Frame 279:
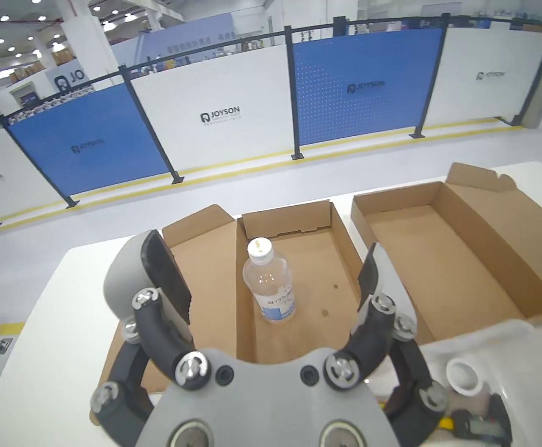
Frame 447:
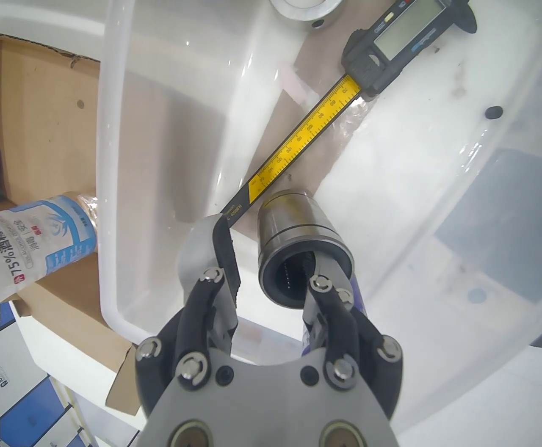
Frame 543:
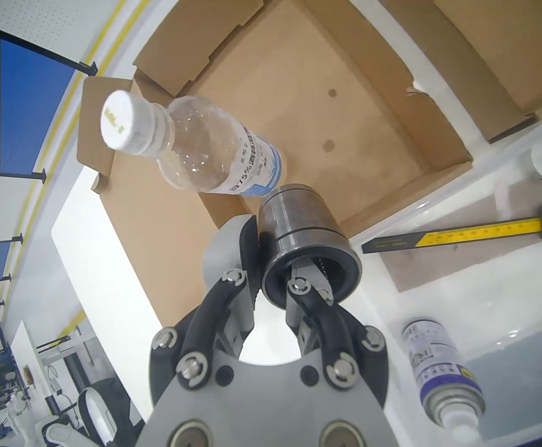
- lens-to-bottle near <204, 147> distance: 0.13 meters
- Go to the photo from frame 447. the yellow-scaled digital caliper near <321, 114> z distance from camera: 0.13 meters
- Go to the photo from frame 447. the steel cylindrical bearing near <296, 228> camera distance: 0.11 meters
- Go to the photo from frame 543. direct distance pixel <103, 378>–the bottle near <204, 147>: 3.00 meters
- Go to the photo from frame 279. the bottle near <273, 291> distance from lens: 0.28 meters
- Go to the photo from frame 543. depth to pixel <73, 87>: 1.72 meters
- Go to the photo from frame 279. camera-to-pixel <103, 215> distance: 2.17 meters
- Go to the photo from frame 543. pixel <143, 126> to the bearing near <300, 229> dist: 0.10 meters
